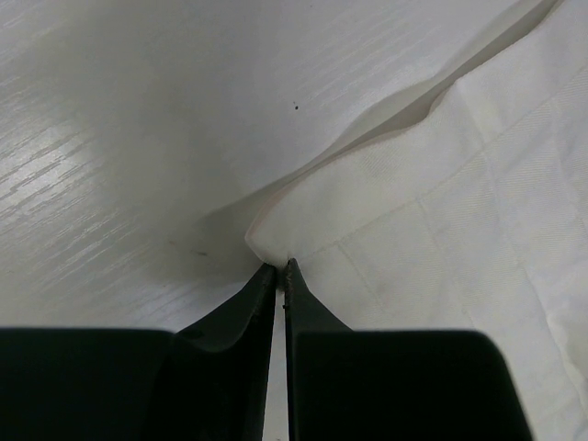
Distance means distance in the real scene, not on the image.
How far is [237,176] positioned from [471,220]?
0.116 metres

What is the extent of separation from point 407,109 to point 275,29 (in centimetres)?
5.9

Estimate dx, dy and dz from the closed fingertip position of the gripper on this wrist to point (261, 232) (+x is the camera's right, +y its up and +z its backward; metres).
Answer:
(-0.007, 0.013, 0.008)

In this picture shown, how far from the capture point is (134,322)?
139 millimetres

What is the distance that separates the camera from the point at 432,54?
0.441ft

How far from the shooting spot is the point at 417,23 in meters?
0.128

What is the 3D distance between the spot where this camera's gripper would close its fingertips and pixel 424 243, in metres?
0.072

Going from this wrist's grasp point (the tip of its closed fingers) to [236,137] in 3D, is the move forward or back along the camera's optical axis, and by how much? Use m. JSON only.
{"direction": "back", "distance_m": 0.026}

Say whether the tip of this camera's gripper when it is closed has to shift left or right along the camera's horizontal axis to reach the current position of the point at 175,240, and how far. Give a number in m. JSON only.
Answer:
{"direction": "left", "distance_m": 0.037}

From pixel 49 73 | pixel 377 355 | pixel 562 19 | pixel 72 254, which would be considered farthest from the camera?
pixel 562 19

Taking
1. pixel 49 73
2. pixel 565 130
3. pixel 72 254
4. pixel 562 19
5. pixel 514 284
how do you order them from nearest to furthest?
pixel 49 73
pixel 72 254
pixel 562 19
pixel 565 130
pixel 514 284

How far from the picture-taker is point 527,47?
0.477 ft

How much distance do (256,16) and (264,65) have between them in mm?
14

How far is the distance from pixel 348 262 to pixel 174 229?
7.6 cm

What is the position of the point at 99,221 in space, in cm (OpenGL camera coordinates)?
(-6.5, 0.1, -12.0)

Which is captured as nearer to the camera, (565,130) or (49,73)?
(49,73)

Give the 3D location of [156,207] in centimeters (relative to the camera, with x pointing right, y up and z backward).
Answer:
(-4.7, 0.6, -12.4)

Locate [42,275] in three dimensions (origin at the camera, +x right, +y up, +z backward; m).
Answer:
(-0.085, -0.017, -0.121)

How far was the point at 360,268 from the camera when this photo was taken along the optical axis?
6.50 inches

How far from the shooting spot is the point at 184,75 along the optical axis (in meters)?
0.111

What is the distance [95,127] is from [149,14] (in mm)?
37

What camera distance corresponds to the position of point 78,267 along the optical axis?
0.405 feet

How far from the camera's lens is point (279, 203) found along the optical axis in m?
0.139

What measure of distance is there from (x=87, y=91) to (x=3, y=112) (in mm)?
23

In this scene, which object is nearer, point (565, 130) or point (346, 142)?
point (346, 142)

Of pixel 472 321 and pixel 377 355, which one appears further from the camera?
pixel 472 321

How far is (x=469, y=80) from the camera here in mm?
143
